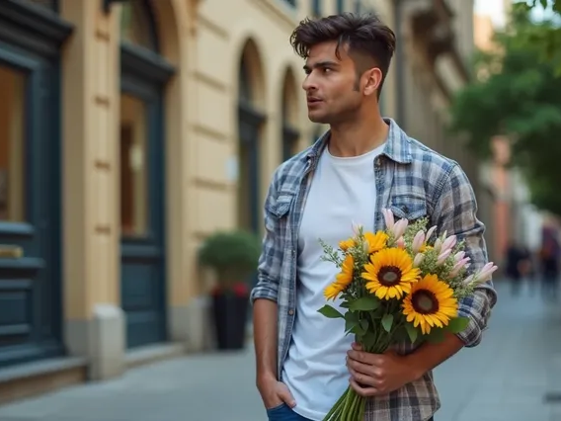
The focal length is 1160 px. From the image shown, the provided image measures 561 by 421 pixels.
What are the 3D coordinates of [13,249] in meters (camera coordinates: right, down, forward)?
(-2.20, 0.32, 9.49)

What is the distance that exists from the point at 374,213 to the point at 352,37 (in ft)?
1.47

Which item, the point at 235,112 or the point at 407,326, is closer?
the point at 407,326

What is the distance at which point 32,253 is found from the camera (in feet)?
32.7

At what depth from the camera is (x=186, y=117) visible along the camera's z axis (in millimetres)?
13359

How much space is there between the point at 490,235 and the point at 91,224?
159 feet

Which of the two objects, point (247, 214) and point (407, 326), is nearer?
point (407, 326)

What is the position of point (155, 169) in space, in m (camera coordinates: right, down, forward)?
(-1.43, -0.47, 13.20)

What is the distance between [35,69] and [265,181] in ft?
24.1

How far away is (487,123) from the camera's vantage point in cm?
2344

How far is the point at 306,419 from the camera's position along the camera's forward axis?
2883mm

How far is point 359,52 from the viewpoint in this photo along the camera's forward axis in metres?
2.90

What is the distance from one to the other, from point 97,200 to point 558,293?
29.4m

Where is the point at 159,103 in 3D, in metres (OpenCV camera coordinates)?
(-1.38, -1.23, 13.22)

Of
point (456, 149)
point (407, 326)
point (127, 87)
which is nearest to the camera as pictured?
point (407, 326)

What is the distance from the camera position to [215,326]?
1389 centimetres

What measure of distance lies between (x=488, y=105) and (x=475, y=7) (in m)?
38.7

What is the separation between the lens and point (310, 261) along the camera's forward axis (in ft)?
9.79

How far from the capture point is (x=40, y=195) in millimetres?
10210

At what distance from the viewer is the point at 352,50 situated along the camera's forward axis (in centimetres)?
290

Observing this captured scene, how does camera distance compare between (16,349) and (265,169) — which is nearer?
(16,349)

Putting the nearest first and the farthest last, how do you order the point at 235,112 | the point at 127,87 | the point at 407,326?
the point at 407,326 → the point at 127,87 → the point at 235,112

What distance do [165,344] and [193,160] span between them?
2.20 metres
